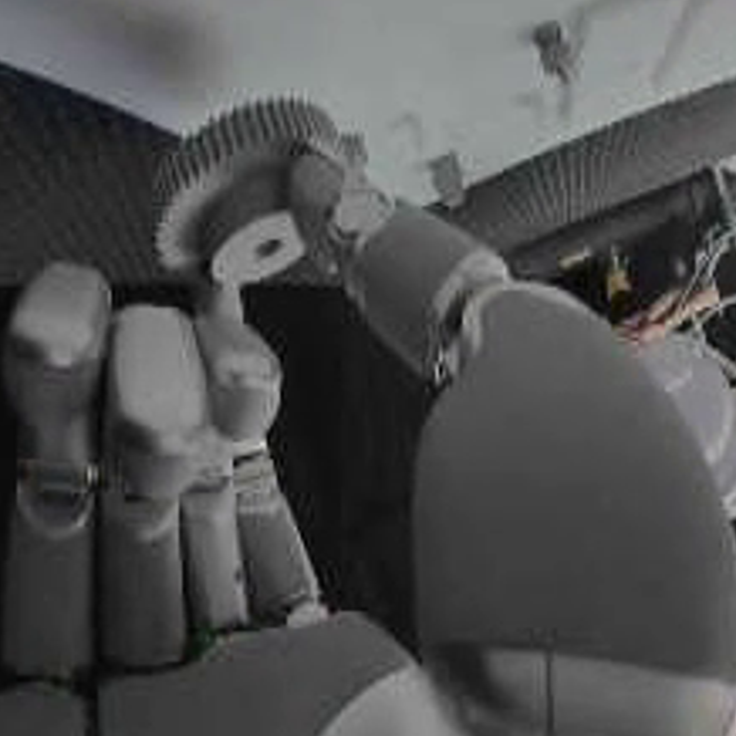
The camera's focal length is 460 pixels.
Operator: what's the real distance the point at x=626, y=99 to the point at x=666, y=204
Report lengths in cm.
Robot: ~127.0 cm
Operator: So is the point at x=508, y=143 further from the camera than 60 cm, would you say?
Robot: No
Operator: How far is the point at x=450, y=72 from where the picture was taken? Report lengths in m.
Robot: Roughly 0.184 m.
